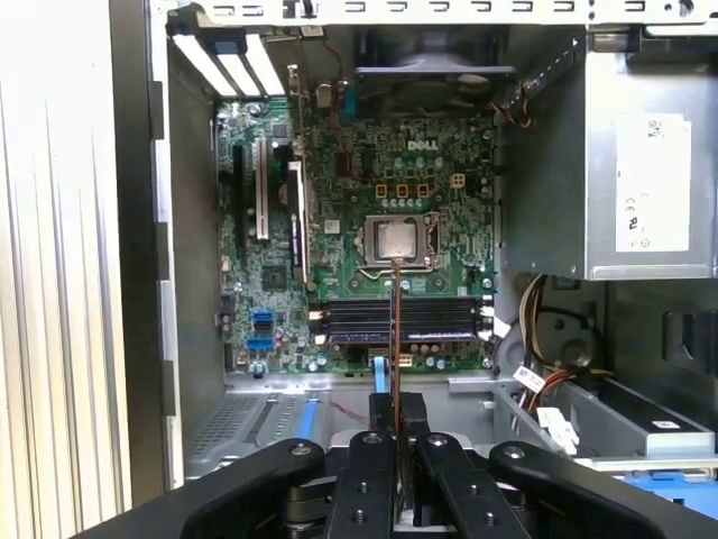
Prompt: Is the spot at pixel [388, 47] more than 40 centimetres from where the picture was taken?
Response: no

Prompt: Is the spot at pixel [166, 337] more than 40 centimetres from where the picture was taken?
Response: no

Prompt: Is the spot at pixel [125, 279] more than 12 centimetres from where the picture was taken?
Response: yes

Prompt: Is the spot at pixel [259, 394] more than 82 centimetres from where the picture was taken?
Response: no

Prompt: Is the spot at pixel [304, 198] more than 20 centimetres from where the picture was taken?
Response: yes

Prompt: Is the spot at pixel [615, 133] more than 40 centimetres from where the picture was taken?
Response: no

